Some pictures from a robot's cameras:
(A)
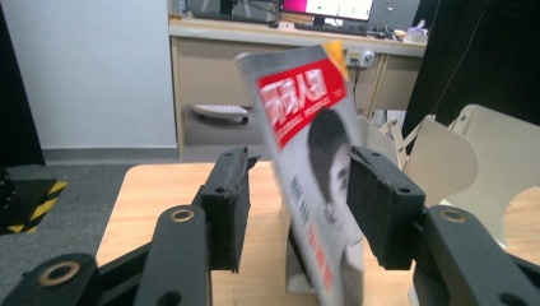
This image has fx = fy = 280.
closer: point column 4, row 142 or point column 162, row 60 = point column 4, row 142
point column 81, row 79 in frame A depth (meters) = 1.3
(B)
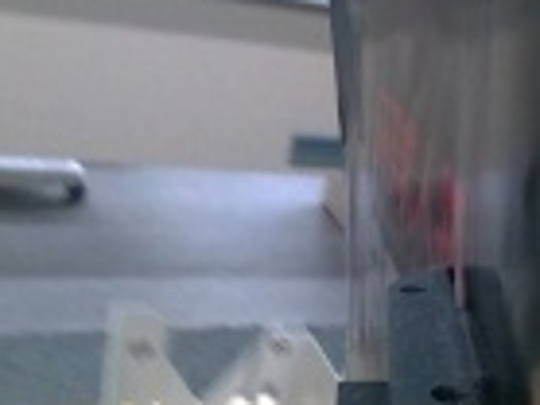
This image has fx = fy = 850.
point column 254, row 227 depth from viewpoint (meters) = 2.2
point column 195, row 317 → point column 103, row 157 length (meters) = 0.4
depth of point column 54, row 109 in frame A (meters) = 1.4
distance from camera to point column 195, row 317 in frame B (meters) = 1.8
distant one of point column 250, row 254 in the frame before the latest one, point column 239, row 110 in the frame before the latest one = point column 239, row 110 in the frame before the latest one
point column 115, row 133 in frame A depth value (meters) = 1.5
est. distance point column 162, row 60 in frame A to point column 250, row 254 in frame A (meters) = 1.3
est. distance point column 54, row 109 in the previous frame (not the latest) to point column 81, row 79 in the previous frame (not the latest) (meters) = 0.2
